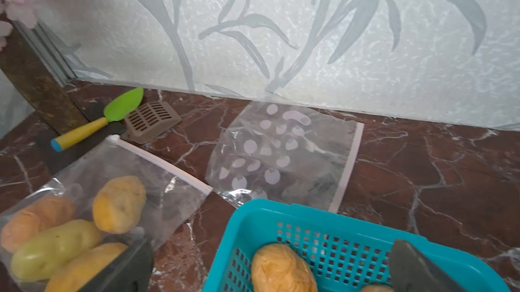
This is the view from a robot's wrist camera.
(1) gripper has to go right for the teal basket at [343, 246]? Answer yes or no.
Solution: yes
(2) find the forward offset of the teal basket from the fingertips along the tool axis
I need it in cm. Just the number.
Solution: 11.7
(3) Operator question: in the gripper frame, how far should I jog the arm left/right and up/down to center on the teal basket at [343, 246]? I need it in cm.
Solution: right: 8.0 and down: 15.5
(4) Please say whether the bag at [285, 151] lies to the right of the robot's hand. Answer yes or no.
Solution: yes
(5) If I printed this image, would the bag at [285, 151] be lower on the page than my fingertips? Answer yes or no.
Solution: no
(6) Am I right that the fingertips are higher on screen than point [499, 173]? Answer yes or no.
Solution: no
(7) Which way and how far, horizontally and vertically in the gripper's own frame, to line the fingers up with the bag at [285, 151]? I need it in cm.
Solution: right: 2.7 and down: 17.0
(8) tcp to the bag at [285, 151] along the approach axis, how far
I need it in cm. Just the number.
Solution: 30.5
